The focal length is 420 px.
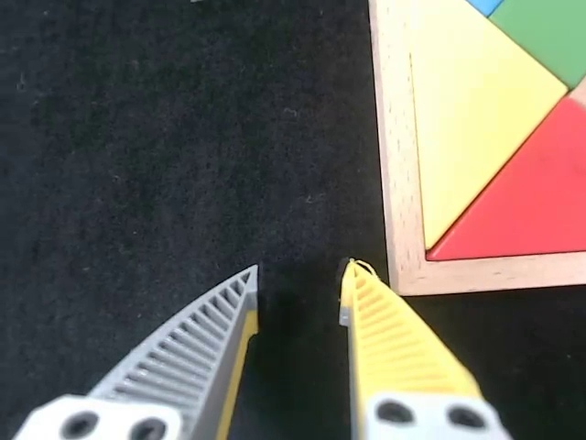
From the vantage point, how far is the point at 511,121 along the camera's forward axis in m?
0.14

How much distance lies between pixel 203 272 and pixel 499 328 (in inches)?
3.91

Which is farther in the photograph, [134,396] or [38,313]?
[38,313]

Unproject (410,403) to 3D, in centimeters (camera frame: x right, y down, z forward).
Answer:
(2.4, 3.5, 7.8)

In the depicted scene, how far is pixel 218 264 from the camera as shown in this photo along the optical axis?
0.14 metres

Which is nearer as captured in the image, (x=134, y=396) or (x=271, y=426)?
(x=134, y=396)

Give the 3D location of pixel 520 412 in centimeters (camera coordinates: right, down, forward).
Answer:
(7.7, 6.4, 13.5)

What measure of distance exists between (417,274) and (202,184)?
78 mm

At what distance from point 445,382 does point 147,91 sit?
0.417ft

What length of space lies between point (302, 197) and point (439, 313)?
0.194 feet

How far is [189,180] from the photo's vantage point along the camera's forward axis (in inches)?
5.64

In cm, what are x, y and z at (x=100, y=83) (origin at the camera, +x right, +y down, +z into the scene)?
(-6.4, -4.6, 14.6)

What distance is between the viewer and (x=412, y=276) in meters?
0.14

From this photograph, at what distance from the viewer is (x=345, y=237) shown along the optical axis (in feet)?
0.46

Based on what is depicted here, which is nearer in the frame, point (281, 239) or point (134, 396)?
point (134, 396)

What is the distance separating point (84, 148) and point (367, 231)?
101mm

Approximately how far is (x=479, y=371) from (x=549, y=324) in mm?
28

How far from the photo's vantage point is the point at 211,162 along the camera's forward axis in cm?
14.3

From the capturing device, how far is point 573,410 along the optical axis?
0.442ft

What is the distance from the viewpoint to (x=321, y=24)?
0.15 metres

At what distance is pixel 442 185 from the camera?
0.14m
